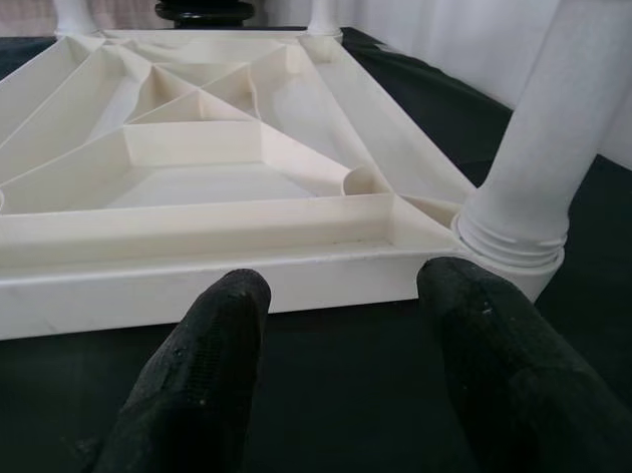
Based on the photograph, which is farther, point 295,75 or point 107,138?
point 295,75

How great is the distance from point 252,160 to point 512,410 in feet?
0.875

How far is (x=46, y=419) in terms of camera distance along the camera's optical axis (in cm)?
15.5

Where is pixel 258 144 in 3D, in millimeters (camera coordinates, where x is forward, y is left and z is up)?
(302, 43, 68)

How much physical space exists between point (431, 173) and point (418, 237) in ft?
0.230

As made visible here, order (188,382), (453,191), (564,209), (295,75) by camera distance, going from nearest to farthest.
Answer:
1. (188,382)
2. (564,209)
3. (453,191)
4. (295,75)

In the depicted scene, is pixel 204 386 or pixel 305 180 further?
pixel 305 180

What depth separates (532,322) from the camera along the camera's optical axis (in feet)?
0.220

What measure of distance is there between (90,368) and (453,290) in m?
0.161

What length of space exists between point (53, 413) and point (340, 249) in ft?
0.480

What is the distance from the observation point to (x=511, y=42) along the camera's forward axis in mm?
492

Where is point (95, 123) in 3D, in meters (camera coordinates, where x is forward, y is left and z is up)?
(0.334, 0.181, 0.093)

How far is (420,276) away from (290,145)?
20.5cm

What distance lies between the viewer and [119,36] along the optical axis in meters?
0.483

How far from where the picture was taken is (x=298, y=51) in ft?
1.487

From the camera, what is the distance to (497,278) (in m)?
0.079

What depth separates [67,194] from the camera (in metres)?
0.236

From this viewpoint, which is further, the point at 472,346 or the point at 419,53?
the point at 419,53

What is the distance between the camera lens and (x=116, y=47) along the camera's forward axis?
1.391ft

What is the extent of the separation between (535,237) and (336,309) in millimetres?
98

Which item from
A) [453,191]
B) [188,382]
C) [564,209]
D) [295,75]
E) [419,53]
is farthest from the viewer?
[419,53]

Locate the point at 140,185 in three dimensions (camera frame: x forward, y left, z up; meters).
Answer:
(0.267, 0.115, 0.033)

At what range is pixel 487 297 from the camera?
73mm
